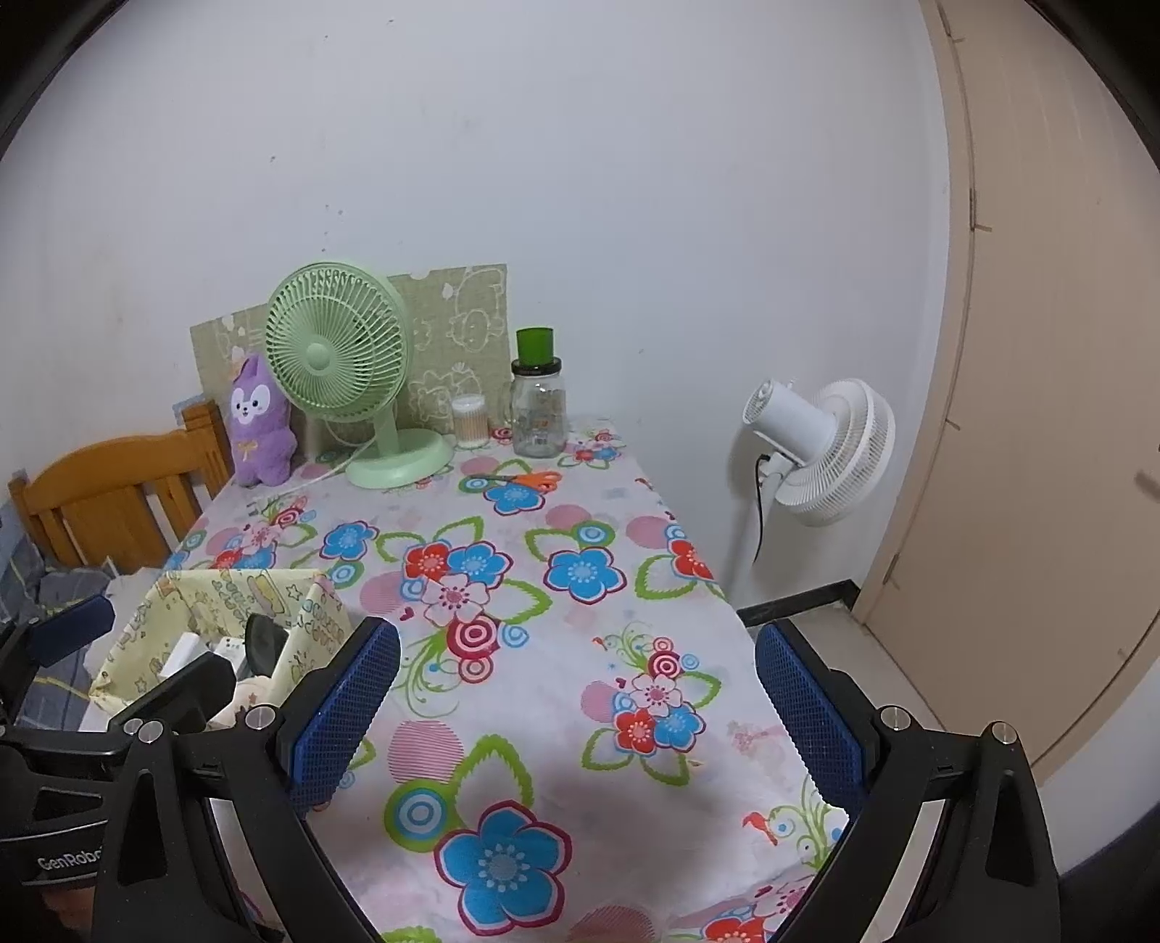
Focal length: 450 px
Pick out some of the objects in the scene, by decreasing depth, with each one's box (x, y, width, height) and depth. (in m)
1. cotton swab container: [450, 394, 40, 55], 0.687 m
2. white standing fan: [742, 379, 153, 148], 0.670 m
3. glass jar: [510, 358, 56, 100], 0.631 m
4. orange-handled scissors: [476, 471, 86, 23], 0.601 m
5. purple plush toy: [228, 353, 69, 134], 0.584 m
6. green desk fan: [264, 262, 188, 227], 0.442 m

